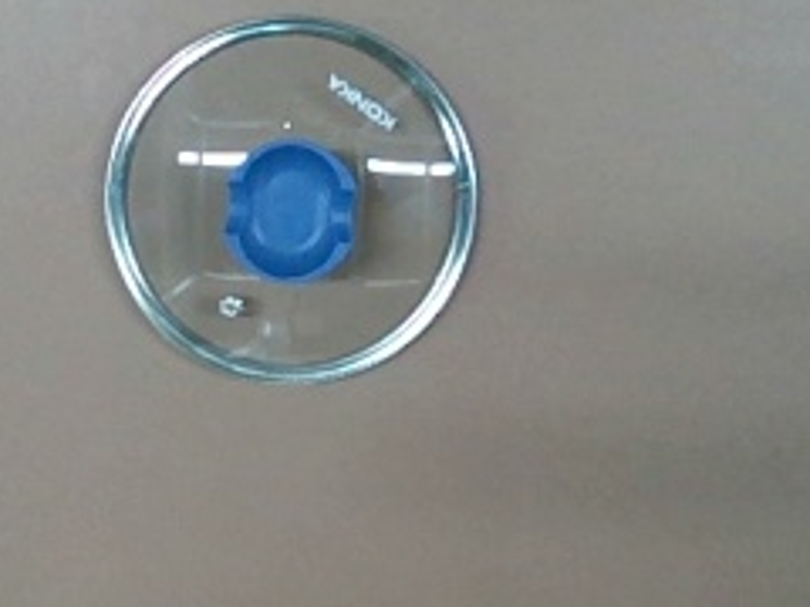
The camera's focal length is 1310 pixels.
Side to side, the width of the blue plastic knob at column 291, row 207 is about 2 inches.
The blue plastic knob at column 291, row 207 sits 22 inches from the camera.
